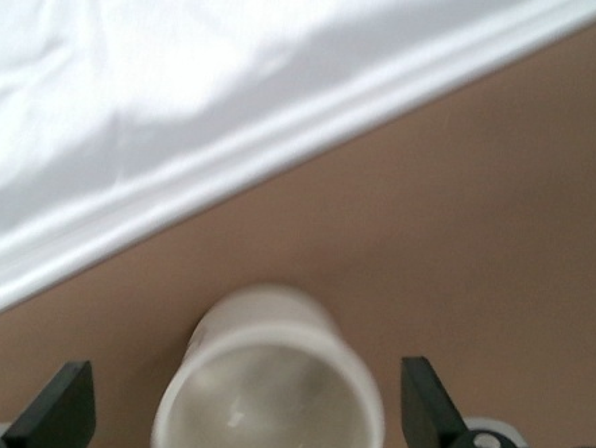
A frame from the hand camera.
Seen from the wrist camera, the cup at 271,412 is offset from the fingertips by 6 millimeters right.
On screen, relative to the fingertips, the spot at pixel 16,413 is lower.
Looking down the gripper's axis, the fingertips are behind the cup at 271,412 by 126 millimeters.
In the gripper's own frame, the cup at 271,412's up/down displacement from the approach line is 92 millimeters down.
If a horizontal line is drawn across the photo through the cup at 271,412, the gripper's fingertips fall above it.
